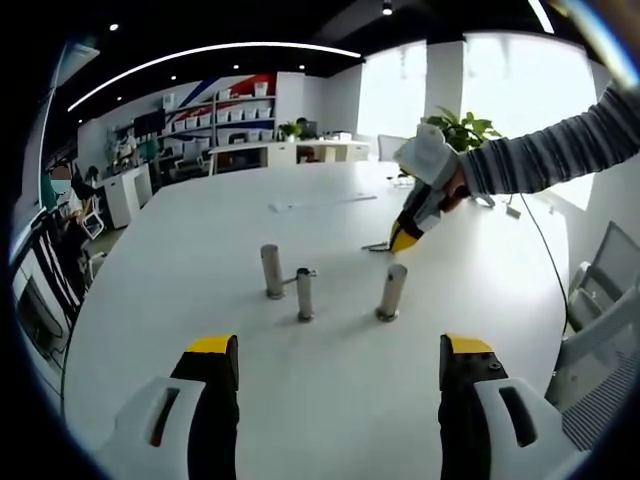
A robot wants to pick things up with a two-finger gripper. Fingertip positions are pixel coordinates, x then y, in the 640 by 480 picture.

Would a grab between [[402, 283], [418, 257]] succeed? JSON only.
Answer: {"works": false, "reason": "misses"}

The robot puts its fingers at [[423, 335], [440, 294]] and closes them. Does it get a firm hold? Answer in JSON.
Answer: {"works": false, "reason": "misses"}

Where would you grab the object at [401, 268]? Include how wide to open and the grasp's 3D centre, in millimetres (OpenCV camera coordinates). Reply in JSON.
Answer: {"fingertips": [[373, 286], [410, 297]], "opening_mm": 41, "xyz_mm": [60, 50, 211]}

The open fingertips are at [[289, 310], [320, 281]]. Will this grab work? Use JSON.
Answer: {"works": true}

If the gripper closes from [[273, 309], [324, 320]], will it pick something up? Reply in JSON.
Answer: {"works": false, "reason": "misses"}

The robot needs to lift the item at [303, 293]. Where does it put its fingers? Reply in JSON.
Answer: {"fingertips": [[288, 294], [323, 296]]}

